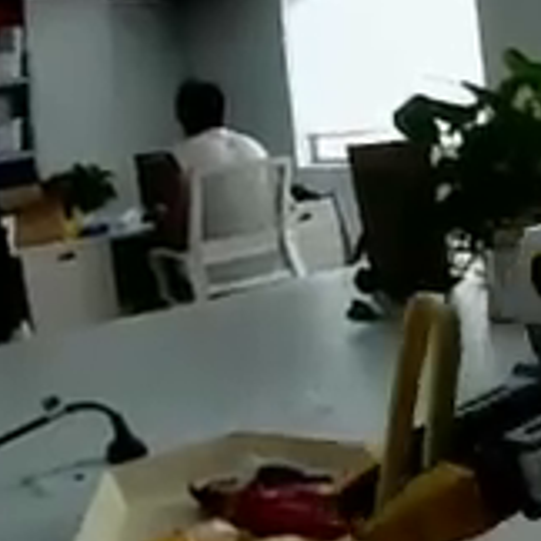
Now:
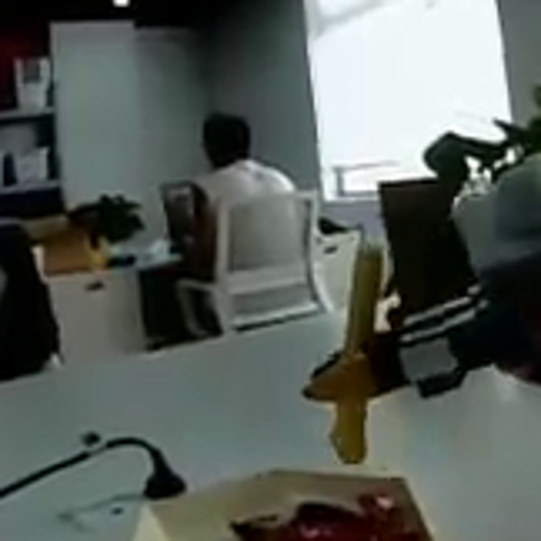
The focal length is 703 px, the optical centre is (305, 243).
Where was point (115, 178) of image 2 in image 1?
[88, 147]
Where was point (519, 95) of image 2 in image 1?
[491, 59]
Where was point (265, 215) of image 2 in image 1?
[238, 183]
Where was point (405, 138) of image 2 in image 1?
[378, 104]
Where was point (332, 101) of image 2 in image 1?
[305, 68]
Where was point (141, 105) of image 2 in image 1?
[115, 73]
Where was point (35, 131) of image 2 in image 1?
[8, 102]
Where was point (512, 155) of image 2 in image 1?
[483, 117]
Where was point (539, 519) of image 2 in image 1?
hidden
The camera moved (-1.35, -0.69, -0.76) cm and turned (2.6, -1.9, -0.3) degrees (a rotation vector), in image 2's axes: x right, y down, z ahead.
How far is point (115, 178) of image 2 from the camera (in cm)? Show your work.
Match in image 1: (88, 147)
Lens distortion: too large to triangulate
Estimated depth ~ 501.4 cm
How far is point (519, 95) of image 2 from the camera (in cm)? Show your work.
Match in image 1: (491, 59)
Lens distortion: too large to triangulate
Estimated depth ~ 290.9 cm
